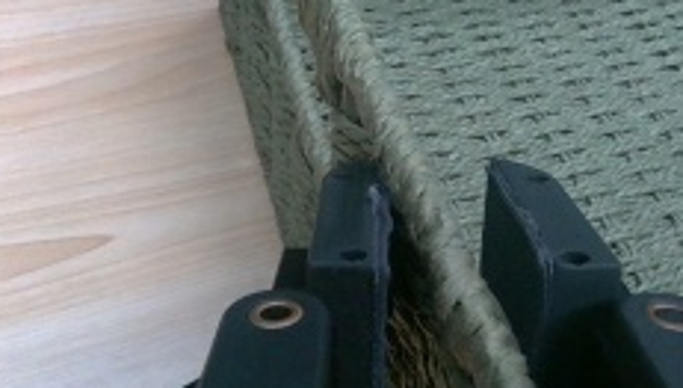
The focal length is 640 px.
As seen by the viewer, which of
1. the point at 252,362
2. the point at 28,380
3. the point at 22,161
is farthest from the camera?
the point at 22,161

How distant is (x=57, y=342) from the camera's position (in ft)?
0.62

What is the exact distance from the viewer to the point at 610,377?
0.07 m

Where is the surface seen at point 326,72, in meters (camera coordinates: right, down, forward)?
(-0.003, -0.024, 0.130)

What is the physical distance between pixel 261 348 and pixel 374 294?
17mm

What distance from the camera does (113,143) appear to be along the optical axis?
23.5 centimetres

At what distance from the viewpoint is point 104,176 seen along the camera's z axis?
22.5 cm

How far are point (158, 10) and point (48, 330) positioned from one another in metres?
0.15

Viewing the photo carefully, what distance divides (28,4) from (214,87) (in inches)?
3.67

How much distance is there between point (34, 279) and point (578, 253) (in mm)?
174

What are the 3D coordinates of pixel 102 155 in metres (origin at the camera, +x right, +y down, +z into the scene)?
(-0.084, -0.014, 0.231)

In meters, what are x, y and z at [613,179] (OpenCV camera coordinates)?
(0.100, -0.005, 0.229)

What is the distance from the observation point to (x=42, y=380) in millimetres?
181

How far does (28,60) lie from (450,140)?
16.7 cm

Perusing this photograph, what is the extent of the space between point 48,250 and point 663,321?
0.19 metres

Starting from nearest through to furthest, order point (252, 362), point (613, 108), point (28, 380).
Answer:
point (252, 362) → point (28, 380) → point (613, 108)

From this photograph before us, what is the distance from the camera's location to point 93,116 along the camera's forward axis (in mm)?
242

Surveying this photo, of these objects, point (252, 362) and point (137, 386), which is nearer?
point (252, 362)

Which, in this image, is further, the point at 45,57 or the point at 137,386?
the point at 45,57

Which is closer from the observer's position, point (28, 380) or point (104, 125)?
point (28, 380)

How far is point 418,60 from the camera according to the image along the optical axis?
25.7 centimetres

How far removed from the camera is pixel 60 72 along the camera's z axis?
0.26 m

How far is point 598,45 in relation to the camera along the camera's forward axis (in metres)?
0.27
